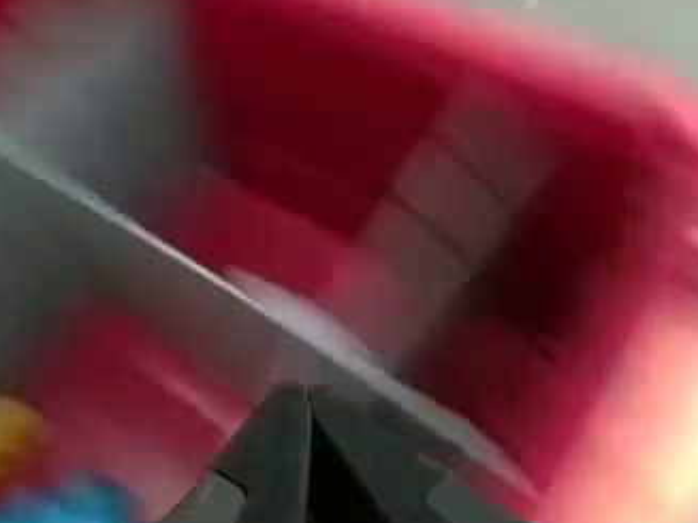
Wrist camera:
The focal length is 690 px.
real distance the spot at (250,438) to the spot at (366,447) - 1.4cm
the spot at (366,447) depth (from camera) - 8.2cm
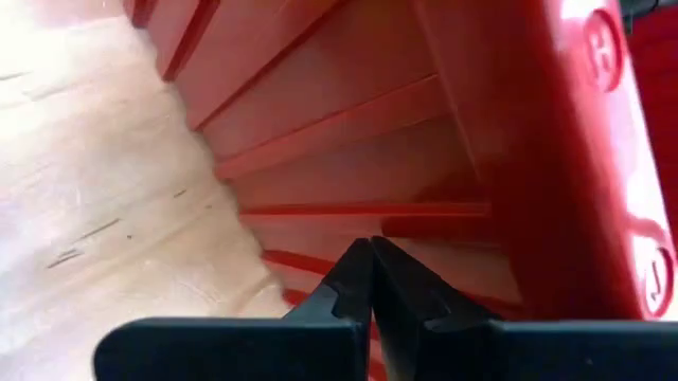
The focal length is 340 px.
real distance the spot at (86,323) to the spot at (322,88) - 16.9cm
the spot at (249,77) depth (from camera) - 12.5cm
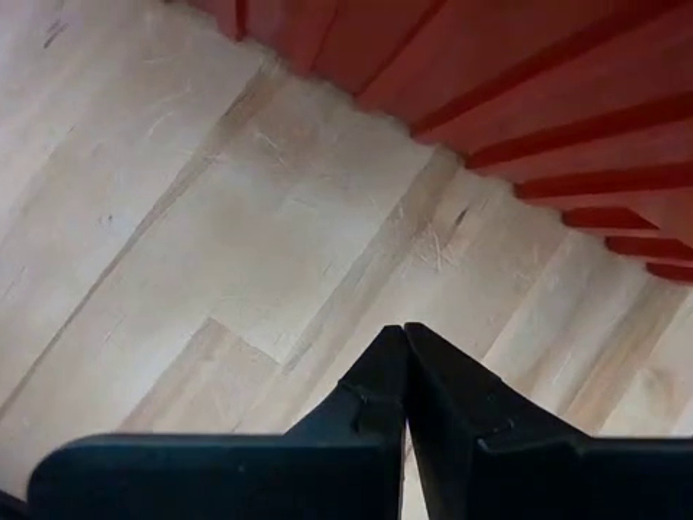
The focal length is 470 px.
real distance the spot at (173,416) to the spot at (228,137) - 12.8cm
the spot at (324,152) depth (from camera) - 21.9cm
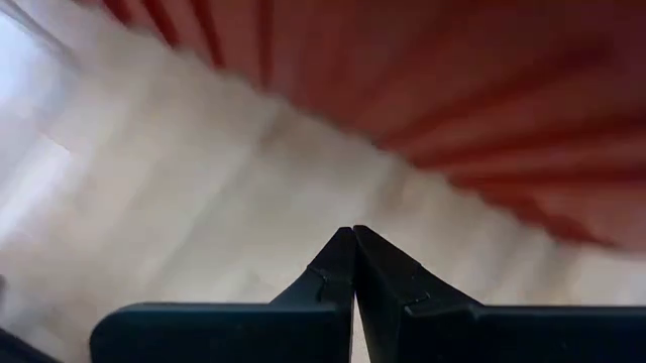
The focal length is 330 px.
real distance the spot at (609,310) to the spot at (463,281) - 23.5cm
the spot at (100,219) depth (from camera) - 20.6cm
